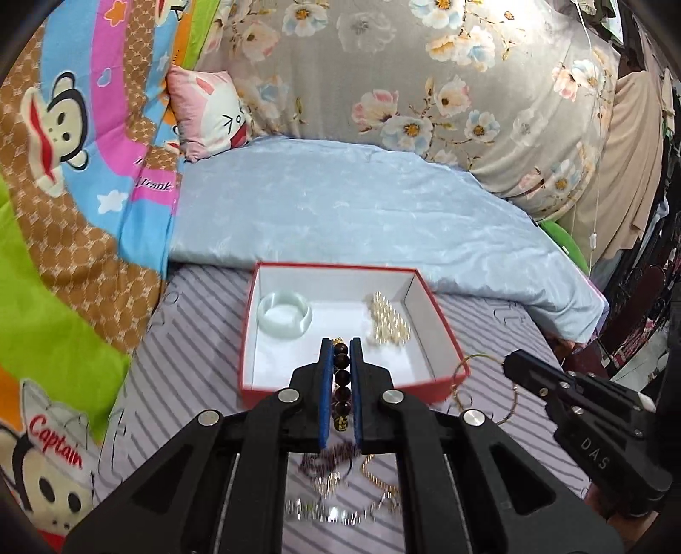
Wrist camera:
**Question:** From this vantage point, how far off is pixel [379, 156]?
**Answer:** roughly 96 cm

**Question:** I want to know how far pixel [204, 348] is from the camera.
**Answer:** roughly 28 cm

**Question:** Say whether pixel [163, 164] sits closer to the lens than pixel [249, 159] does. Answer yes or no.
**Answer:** yes

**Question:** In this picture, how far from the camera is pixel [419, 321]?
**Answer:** roughly 36 cm

